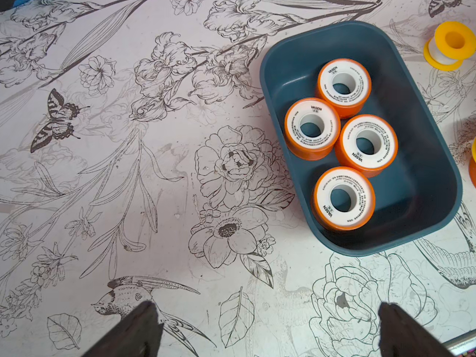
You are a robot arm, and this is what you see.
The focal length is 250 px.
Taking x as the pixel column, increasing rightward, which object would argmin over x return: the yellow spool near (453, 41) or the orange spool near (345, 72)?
the orange spool
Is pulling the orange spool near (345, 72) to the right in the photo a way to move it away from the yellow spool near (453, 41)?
no
